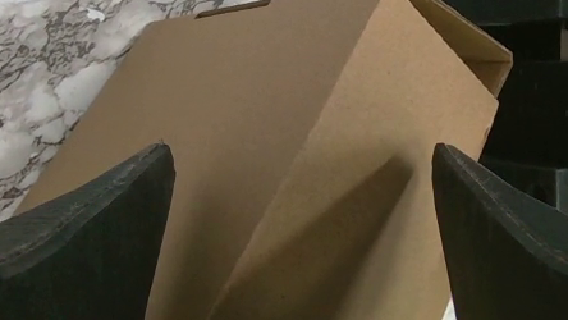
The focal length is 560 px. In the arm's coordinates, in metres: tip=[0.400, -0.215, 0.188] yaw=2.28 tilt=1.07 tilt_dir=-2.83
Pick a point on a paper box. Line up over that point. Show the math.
Paper box: at (301, 91)
Where the gripper would land: (300, 155)
Offset right in the picture ≈ -0.006 m
Offset up in the picture ≈ 0.017 m
Picture right, in the arm's axes = (cos(yaw), sin(yaw)) = (cos(2.28), sin(2.28)) = (-0.651, 0.759)
Picture up, in the arm's axes = (-sin(yaw), cos(yaw)) = (-0.759, -0.651)
Move = offset right * picture right + offset up * picture up = -0.006 * (-0.651, 0.759) + 0.017 * (-0.759, -0.651) = (-0.009, -0.016) m
Goal = tip + move = (0.400, -0.215) + (-0.009, -0.016) = (0.391, -0.231) m
Distance to move = sqrt((-0.009)^2 + (-0.016)^2) = 0.018 m
Lined up to begin with (within 0.02 m)? 0.018 < 0.02, so yes
